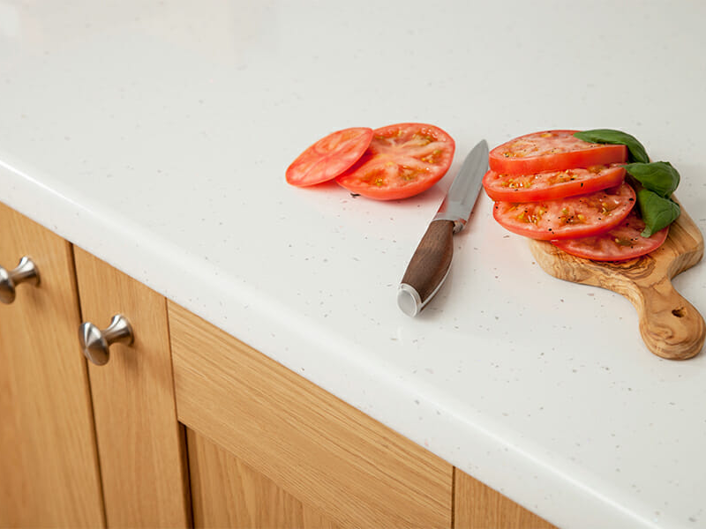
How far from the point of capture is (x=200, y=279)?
53 centimetres

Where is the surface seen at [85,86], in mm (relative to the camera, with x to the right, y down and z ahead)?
(-263, -174, 754)

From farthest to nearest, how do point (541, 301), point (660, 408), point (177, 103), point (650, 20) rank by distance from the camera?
point (650, 20)
point (177, 103)
point (541, 301)
point (660, 408)

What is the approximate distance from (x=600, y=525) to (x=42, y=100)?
0.61 meters

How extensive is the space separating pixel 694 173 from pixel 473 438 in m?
0.34

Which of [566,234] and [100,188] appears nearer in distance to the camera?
[566,234]

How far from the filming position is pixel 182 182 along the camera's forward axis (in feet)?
2.01

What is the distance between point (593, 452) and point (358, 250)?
0.71ft

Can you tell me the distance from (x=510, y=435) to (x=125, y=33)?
26.0 inches

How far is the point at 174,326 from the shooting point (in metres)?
0.59

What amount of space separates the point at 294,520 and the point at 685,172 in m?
0.42

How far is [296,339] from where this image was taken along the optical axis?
1.60 ft

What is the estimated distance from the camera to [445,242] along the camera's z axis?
516mm

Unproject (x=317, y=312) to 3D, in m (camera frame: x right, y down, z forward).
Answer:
(-0.02, 0.03, 0.49)

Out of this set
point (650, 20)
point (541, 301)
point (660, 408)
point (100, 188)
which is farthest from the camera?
point (650, 20)

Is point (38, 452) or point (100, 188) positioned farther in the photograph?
point (38, 452)

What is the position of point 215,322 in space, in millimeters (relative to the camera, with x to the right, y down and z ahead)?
(-96, 40, 537)

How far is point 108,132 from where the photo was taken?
0.68m

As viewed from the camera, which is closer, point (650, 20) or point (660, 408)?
point (660, 408)

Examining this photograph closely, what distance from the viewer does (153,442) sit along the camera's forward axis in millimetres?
676

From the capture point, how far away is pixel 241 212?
1.90ft

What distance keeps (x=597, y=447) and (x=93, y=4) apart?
0.79 meters

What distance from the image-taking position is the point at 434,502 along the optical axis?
0.49 metres
